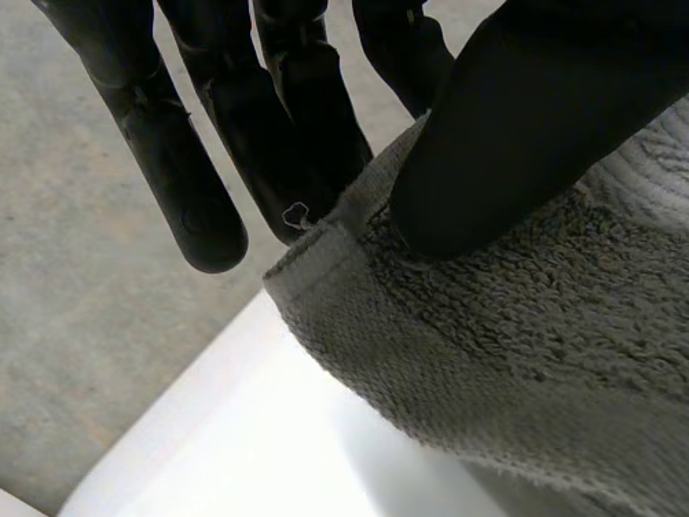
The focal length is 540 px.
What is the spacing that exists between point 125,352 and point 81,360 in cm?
4.1

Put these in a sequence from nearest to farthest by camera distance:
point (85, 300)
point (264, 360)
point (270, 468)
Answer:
point (270, 468), point (264, 360), point (85, 300)

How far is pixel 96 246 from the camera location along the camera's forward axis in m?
0.530

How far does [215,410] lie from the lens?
1.439ft

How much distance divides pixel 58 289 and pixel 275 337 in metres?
0.228

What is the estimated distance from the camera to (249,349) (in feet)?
1.587

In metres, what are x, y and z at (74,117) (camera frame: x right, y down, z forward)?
(-0.250, -0.131, 0.508)

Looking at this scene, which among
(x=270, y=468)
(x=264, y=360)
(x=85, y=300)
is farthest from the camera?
(x=85, y=300)

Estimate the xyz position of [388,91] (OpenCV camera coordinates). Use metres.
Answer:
(0.049, -0.186, 0.597)

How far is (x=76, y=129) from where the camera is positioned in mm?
510

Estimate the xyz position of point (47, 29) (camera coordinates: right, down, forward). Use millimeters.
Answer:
(-267, -206, 492)

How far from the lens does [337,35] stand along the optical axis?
1.877ft

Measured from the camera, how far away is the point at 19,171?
501 millimetres

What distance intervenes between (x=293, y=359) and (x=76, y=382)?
270mm

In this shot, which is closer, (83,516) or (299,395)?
(299,395)

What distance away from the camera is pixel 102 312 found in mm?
540

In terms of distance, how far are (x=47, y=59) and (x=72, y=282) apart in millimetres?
206

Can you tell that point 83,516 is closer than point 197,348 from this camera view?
Yes

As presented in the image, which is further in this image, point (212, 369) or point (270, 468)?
point (212, 369)

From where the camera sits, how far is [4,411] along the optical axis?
526mm

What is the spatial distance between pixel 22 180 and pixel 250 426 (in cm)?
32.3

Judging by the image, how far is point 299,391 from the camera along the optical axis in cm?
36.3

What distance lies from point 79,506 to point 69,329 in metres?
0.164
